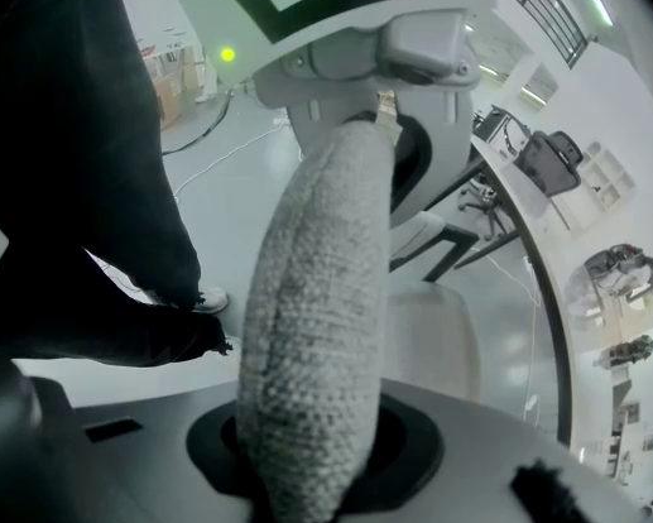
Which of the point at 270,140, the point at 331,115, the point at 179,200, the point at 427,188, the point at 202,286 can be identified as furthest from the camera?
the point at 270,140

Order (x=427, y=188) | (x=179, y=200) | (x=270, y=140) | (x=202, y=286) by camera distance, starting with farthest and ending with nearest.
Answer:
(x=270, y=140) > (x=179, y=200) > (x=202, y=286) > (x=427, y=188)

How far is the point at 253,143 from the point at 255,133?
7.38 inches

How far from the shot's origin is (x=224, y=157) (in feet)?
4.081

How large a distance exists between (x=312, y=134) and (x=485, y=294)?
68.91 inches

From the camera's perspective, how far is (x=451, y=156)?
0.086m

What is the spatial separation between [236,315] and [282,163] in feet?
3.682

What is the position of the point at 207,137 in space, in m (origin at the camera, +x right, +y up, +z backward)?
(-1.034, 1.119, -1.360)

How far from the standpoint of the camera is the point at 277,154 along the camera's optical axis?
1.371 metres

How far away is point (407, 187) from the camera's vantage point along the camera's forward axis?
0.368 feet

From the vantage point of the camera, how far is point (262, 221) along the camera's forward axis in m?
1.053

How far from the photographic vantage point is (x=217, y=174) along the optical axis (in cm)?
114.6

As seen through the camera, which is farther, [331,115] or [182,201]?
[182,201]

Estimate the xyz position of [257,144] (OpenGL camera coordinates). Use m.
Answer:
(-0.564, 0.974, -1.394)

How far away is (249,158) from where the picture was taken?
129.1 cm

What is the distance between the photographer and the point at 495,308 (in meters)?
1.217

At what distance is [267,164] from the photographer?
1.290m

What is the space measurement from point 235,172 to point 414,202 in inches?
55.25

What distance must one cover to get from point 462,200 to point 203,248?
2397 mm

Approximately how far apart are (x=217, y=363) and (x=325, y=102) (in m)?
0.908

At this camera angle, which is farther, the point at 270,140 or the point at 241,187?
the point at 270,140

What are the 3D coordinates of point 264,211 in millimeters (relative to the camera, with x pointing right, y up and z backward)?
(-367, 301, -1088)

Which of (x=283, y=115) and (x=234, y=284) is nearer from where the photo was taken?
(x=234, y=284)
